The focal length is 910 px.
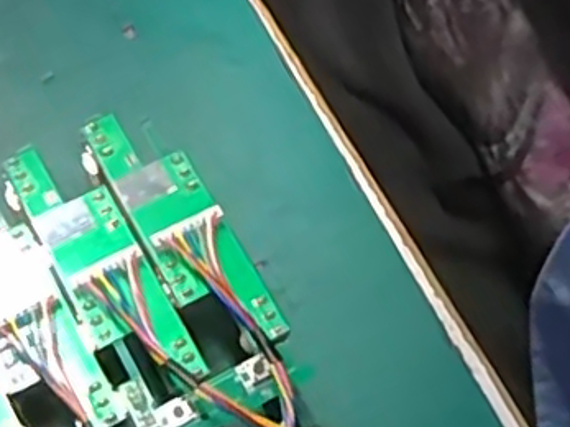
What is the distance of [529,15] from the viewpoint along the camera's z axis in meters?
0.322

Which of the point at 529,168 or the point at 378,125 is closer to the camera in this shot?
the point at 529,168

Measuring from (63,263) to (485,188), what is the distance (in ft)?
0.542

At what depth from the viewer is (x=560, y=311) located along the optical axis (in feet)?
1.061

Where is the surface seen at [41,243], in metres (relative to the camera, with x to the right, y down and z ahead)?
(-0.068, 0.008, 0.250)

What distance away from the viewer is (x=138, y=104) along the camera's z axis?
31.7 centimetres

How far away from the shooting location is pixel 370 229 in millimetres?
312

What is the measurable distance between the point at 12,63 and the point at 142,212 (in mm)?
97

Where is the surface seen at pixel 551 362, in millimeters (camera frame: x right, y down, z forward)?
(98, 55, 351)

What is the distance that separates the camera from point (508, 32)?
1.068 feet

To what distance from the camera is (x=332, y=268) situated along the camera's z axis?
1.002 ft

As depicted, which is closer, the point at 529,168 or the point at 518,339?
the point at 529,168

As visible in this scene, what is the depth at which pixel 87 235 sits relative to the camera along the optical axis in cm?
25.3

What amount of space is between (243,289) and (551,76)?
0.443 ft

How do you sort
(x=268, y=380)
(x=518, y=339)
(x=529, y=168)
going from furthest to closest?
(x=518, y=339), (x=529, y=168), (x=268, y=380)

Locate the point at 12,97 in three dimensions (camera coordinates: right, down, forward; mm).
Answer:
(-95, -41, 312)

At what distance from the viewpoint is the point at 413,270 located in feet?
1.017

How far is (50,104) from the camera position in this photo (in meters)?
0.313

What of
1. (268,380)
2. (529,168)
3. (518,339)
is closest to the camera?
(268,380)

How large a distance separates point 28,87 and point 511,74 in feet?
0.545

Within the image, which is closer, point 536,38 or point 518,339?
point 536,38

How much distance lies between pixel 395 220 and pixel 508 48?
0.071 meters

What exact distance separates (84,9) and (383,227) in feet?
0.437
